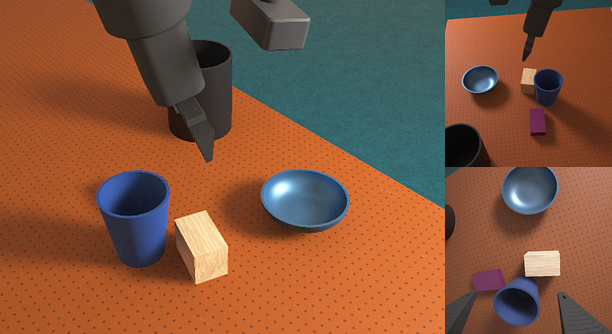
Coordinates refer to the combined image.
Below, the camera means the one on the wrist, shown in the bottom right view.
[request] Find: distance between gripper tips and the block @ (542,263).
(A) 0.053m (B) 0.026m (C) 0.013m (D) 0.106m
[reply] D
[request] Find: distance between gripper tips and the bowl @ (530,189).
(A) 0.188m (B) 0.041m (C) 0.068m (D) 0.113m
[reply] A
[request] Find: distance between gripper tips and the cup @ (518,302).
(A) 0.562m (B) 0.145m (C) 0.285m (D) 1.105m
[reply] B
